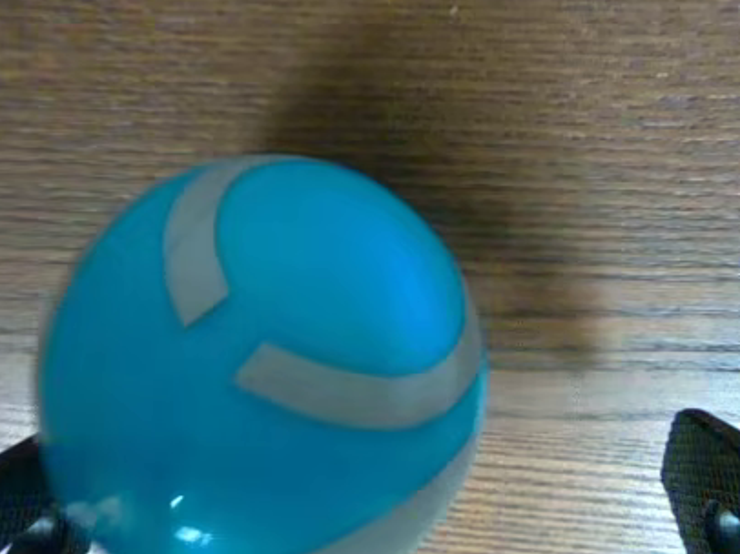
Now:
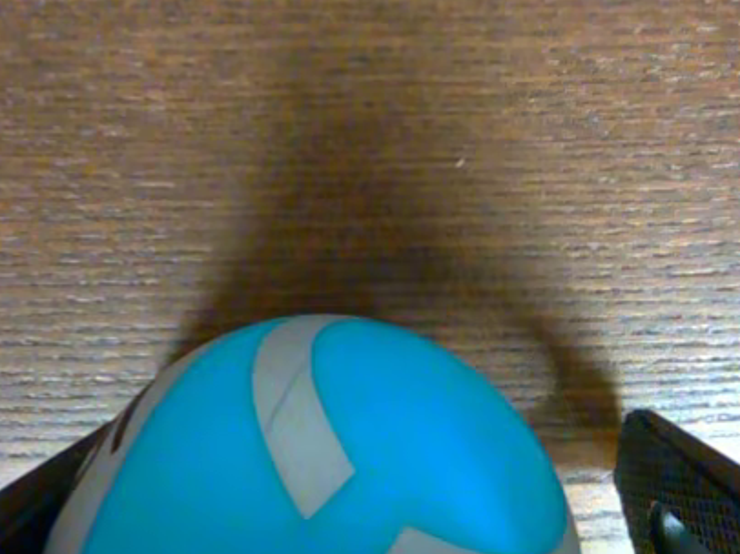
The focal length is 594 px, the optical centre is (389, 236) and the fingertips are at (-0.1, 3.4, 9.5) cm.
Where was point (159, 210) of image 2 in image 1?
[182, 44]
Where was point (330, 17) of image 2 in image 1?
out of view
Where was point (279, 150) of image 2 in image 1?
out of view
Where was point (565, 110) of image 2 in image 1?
out of view
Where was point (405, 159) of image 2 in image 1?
[403, 4]
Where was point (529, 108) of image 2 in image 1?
out of view
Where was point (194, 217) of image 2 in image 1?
[212, 52]
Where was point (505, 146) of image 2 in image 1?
out of view
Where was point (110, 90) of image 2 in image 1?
out of view
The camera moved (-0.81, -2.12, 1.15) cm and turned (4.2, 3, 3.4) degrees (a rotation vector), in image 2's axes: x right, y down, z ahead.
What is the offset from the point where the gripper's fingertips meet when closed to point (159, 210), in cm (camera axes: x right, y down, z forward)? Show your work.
Same point in image 1: (182, 44)
Lens distortion: small
With the camera's turn undone = (182, 44) rotated by (-4.2, -3, -3.4) degrees = (141, 101)
Parallax in y = 101 − 210 = -109 px
Pixels from centre = 101 − 236 = -135 px
Depth = (focal length × move down − pixels from centre × move ahead) / parallax = (594 × (-2.12) − (-135) × 1.15) / (-109) = (-1259.28 − (-155.25)) / (-109) = -1104.03 / (-109) = 10.1 cm
Right of the camera = (x − centre x) × depth / focal length = (159 − 389) × 10.1 / 594 = -3.9 cm
Down from the camera = (y − centre y) × depth / focal length = (210 − 236) × 10.1 / 594 = -0.4 cm
From the fingertips = (right, down, depth) − fingertips = (-3.9, -0.4, 10.1) − (-0.1, 3.4, 9.5) = (-3.8, -3.8, 0.6) cm
Between the fingers? no
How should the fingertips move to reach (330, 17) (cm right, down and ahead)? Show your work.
Same point in image 1: out of view, so can't triangulate
Depth by eye ≈ 9.6 cm
Right of the camera = (x − centre x) × depth / focal length = (330 − 389) × 9.6 / 594 = -1.0 cm
Down from the camera = (y − centre y) × depth / focal length = (17 − 236) × 9.6 / 594 = -3.5 cm
From the fingertips = (right, down, depth) − fingertips = (-1.0, -3.5, 9.6) − (-0.1, 3.4, 9.5) = (-0.9, -6.9, 0.1) cm
Between the fingers? no
